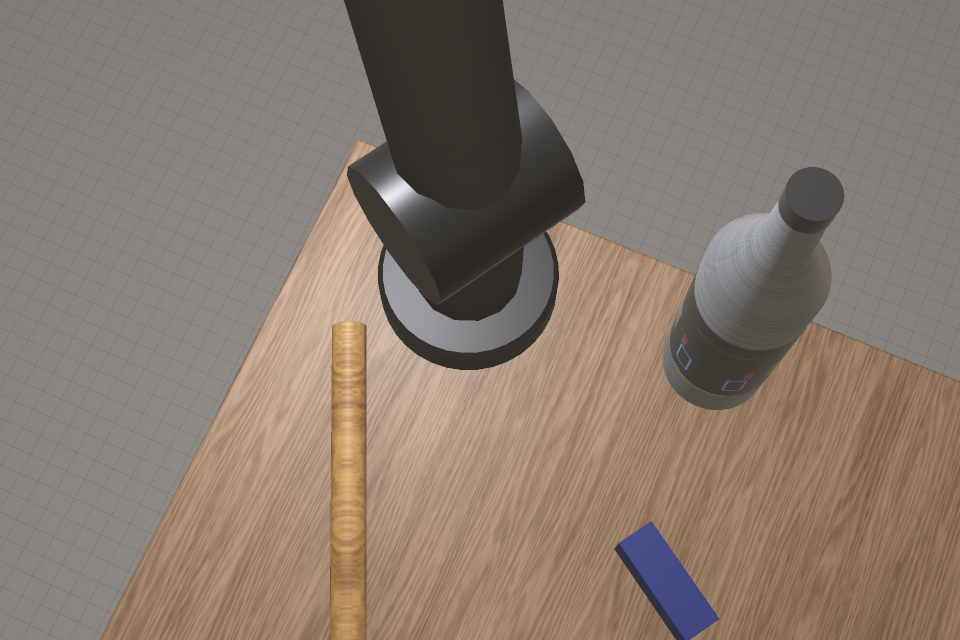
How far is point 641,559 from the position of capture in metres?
0.868

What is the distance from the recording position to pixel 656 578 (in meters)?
0.865

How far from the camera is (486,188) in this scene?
729 millimetres

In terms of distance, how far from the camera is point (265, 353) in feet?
3.104

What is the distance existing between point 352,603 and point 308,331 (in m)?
0.205

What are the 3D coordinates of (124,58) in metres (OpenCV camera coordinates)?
(-0.494, -0.363, 1.791)

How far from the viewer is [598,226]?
1711 millimetres

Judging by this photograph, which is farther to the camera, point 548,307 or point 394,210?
point 548,307

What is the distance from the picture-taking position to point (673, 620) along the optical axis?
2.808ft

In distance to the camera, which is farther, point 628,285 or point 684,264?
point 684,264

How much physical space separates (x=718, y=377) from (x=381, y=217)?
9.96 inches

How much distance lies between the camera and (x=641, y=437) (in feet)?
3.037

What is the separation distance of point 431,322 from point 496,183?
0.678 ft

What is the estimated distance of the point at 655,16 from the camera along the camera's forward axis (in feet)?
5.937

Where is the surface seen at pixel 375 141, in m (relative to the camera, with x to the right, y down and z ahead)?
(-0.142, -0.243, 1.750)

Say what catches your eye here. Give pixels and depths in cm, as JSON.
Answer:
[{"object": "bottle", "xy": [753, 295], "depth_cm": 73.7}]

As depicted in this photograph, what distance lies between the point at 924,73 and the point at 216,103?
0.977 metres
